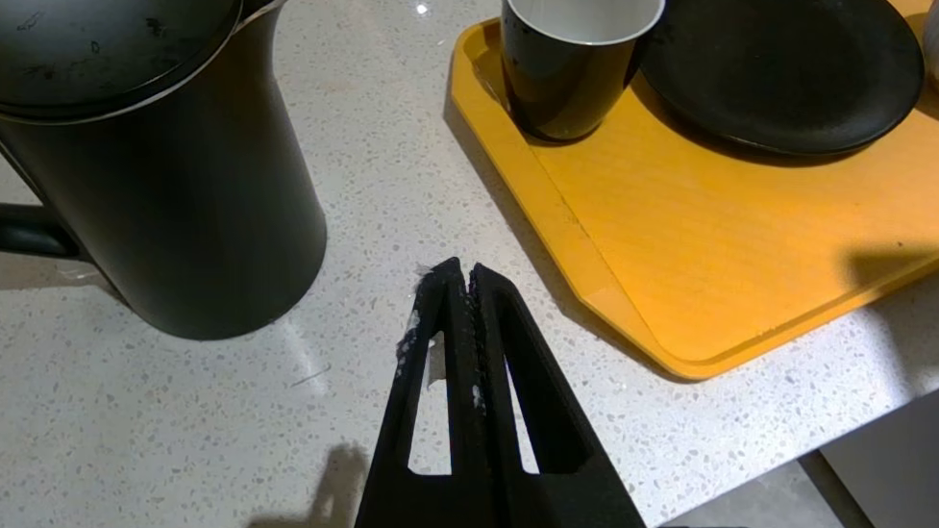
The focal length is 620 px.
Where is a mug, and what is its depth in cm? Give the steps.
Location: (580, 0)
Edges: (503, 48), (642, 48)
Span in pixels = 642 - 503 = 139 px
Real span ≈ 8.0 cm
Depth = focal length * real span / span in pixels = 620 * 8.0 / 139 = 35.7 cm
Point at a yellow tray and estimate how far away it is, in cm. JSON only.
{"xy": [717, 247], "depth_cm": 38.8}
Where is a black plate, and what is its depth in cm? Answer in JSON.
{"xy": [780, 60], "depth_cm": 44.1}
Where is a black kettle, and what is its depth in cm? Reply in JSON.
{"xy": [97, 53], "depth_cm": 21.9}
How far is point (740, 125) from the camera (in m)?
0.415
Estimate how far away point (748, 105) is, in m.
0.426
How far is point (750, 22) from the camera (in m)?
0.456
